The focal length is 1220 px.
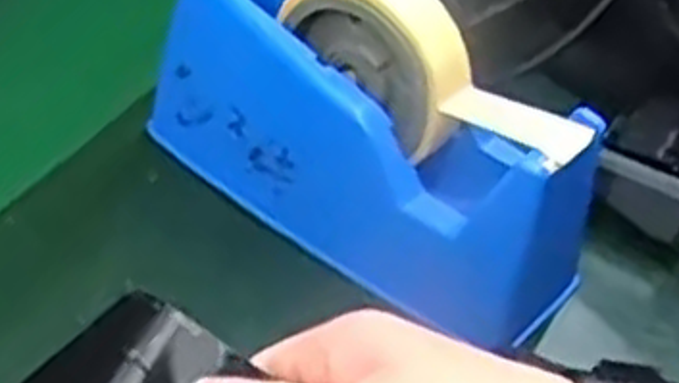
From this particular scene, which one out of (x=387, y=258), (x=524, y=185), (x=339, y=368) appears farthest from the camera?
(x=387, y=258)

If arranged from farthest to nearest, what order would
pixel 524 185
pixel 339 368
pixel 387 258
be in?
pixel 387 258, pixel 524 185, pixel 339 368

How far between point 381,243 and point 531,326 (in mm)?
71

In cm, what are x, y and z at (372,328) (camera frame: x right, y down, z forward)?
(1.1, 4.4, 39.1)

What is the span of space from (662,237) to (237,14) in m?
0.218

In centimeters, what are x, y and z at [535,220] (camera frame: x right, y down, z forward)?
(7.5, 1.1, 46.5)

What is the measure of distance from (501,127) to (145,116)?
18.4 cm

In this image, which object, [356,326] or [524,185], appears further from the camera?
[524,185]

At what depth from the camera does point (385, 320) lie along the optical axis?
0.394 metres

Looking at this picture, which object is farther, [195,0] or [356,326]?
[195,0]

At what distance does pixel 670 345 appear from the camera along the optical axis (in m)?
0.536

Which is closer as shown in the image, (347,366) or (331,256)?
(347,366)

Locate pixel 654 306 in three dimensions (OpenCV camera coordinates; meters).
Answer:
(0.141, 0.052, 0.545)

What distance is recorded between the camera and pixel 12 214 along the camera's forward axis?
0.523 meters

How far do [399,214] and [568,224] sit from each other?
0.223 feet

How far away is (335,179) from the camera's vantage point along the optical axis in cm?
51.1

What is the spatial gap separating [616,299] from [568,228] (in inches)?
3.10

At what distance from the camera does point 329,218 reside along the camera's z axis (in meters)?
0.521

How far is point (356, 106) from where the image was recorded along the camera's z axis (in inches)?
19.61

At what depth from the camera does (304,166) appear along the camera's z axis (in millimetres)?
518

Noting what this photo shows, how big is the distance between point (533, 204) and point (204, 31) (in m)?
0.169

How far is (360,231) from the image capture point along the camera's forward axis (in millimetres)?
514

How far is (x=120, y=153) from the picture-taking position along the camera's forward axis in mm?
571
